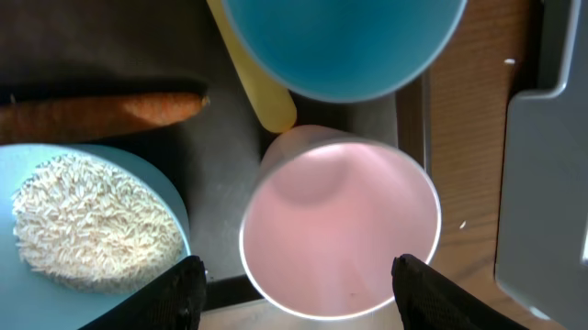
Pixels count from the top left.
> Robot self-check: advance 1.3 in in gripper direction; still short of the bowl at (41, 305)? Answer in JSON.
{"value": true}
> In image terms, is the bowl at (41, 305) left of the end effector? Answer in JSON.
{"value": true}
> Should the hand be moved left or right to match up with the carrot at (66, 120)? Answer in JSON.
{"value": "left"}
